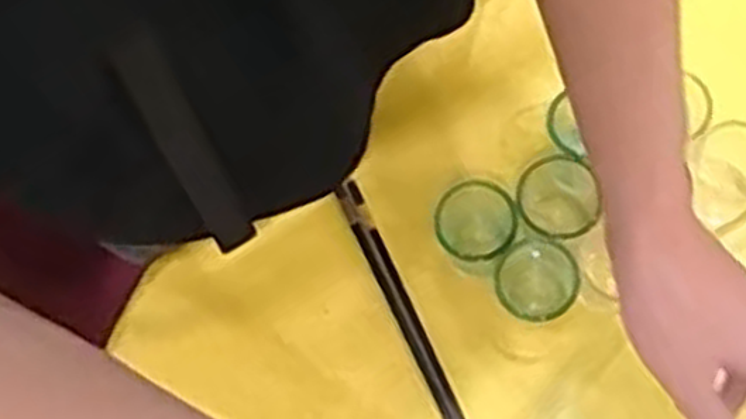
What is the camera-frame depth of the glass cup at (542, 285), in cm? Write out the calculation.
Edges: (537, 235), (537, 325)
True size across the view ≈ 5.7 cm
Size in the image = 325 - 235 = 90 px
Focal length ≈ 1050 px
Depth = focal length * true size / size in the image = 1050 * 5.7 / 90 = 66.5 cm
